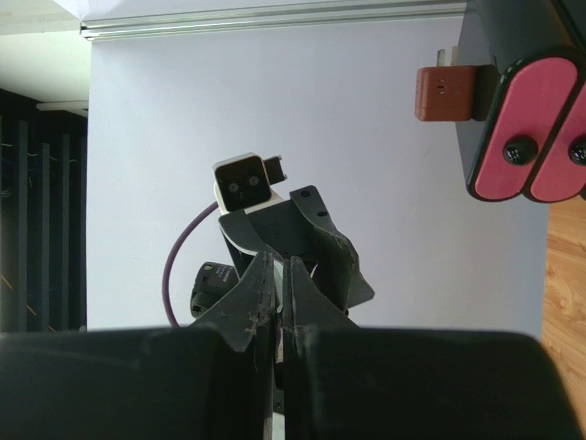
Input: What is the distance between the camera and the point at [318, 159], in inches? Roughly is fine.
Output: 32 in or so.
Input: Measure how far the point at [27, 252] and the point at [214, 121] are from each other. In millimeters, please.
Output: ~1968 mm
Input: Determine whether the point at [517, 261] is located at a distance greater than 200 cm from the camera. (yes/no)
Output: No.
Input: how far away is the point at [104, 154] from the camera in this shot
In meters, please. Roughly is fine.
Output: About 0.88 m.
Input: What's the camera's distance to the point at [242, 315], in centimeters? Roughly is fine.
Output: Close to 9 cm.
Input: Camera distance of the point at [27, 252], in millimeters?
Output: I'd say 2202 mm.
